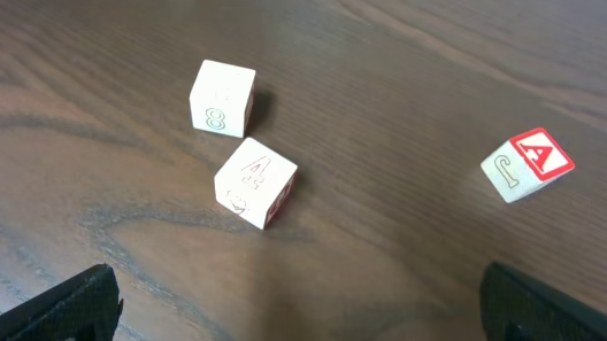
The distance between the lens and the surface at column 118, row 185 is 19.5 cm.
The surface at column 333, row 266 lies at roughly 19.4 cm from the camera.
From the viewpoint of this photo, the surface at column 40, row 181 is 18.9 cm away.
